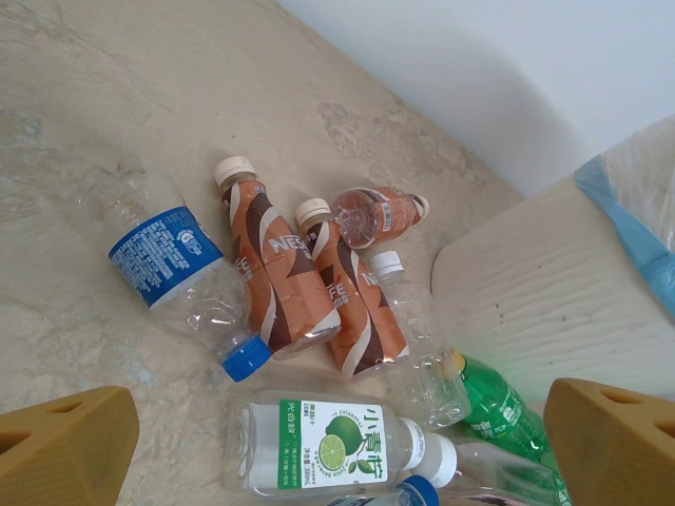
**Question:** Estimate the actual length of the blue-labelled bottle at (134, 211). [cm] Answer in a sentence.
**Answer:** Physically, the blue-labelled bottle at (134, 211) is about 15.7 centimeters in length.

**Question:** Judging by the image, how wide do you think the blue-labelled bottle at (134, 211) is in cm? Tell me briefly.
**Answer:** Width-wise, the blue-labelled bottle at (134, 211) comes in at 5.2 centimeters.

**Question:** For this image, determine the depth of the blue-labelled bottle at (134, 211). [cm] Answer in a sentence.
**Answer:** The distance from the camera to the blue-labelled bottle at (134, 211) is 24.5 centimeters.

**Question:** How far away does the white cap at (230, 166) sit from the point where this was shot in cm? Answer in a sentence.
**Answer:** From the look of it, the white cap at (230, 166) is 33.4 centimeters from the camera.

